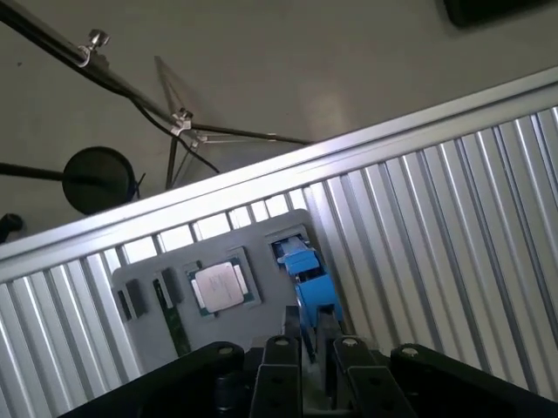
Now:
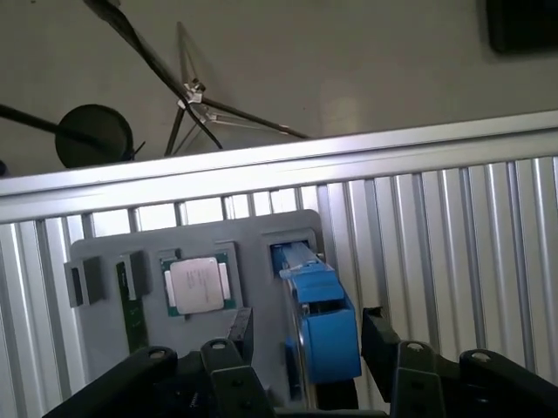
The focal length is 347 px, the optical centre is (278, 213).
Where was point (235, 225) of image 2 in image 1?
[241, 232]
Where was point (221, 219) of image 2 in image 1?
[228, 230]
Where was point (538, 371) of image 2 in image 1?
[513, 307]
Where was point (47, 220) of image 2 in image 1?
[88, 257]
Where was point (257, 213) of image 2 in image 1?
[257, 220]
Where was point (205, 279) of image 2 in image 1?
[225, 280]
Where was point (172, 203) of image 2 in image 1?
[186, 224]
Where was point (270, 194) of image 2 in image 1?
[265, 202]
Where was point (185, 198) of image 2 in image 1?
[196, 219]
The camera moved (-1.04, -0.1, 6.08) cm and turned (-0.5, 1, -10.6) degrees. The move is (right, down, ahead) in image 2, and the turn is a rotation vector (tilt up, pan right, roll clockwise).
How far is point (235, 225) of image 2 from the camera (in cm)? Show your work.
Match in image 1: (241, 232)
Lens distortion: small
Corrected for the turn = (241, 232) rotated by (0.5, -1, 10.6) degrees = (232, 221)
Parallax in y = 221 − 225 = -4 px, too small to triangulate
Depth by eye ≈ 29.0 cm
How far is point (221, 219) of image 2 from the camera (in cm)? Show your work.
Match in image 1: (228, 230)
Lens distortion: small
Corrected for the turn = (228, 230) rotated by (0.5, -1, 10.6) degrees = (220, 217)
Parallax in y = 217 − 219 = -2 px, too small to triangulate
Depth by eye ≈ 29.4 cm
